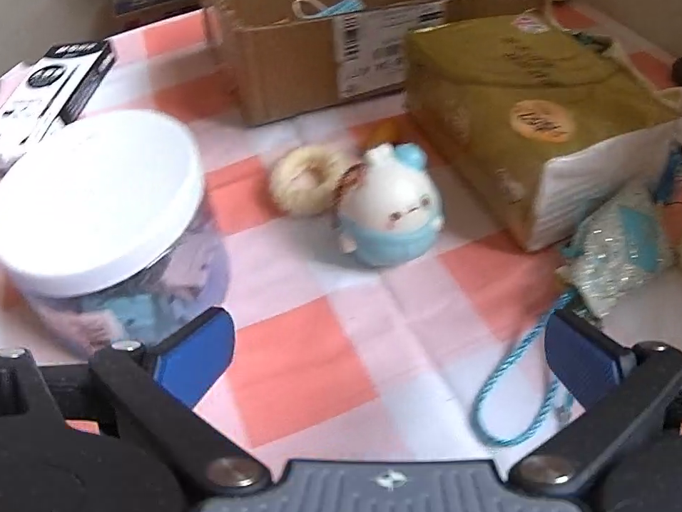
Input: After rotating the frame by 180°, which direction from the gold tissue pack, right or left, would you look to find the white-lidded jar?
1) right 2) left
Output: 1)
Input: Would a robot be mistaken if it reported that the fluffy scrunchie appears right of the gold tissue pack in the camera image?
1) yes 2) no
Output: 1)
Input: To crop this photo so the sequinned pouch stays in but the white-and-blue plush toy is cut off, which side should I trim from, left or right?
1) left 2) right
Output: 1)
Input: Would a computed width ratio of the white-and-blue plush toy over the gold tissue pack below one be a mistake?
1) yes 2) no
Output: 2)
Input: If the image were rotated 180 degrees in its own plane, which side of the fluffy scrunchie would the white-lidded jar be on, right or left?
1) right 2) left
Output: 1)
Input: Reading the picture like a line of English text, which of the white-and-blue plush toy or the sequinned pouch would you reach last?
1) the sequinned pouch 2) the white-and-blue plush toy
Output: 1)
